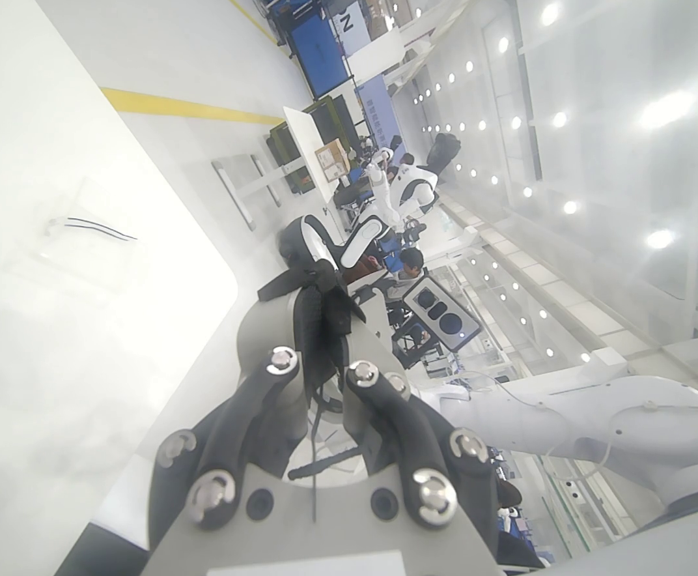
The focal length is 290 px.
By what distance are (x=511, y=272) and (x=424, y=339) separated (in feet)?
22.131

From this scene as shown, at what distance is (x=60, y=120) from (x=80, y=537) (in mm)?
458

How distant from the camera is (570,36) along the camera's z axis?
416.2 centimetres

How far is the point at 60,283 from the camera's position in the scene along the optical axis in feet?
0.918

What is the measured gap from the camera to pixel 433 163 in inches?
85.78

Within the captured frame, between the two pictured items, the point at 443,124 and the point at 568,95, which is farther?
the point at 443,124

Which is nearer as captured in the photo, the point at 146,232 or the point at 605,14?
the point at 146,232

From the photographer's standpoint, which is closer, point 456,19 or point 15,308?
point 15,308

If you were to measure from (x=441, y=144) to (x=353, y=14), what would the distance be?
510.7 cm

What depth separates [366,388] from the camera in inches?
3.50

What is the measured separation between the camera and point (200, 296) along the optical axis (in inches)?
18.01

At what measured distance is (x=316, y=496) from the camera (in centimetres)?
6.0

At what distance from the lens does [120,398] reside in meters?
0.293

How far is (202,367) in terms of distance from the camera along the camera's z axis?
1.246 metres

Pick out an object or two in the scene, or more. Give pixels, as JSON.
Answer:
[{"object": "small clear bag", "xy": [91, 230]}, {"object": "zip tie", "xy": [314, 437]}]

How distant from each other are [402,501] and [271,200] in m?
2.740

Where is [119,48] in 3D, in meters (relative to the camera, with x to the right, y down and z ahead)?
(-1.178, -1.218, 1.447)

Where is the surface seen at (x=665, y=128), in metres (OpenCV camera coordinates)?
(3.506, -1.758, 3.554)
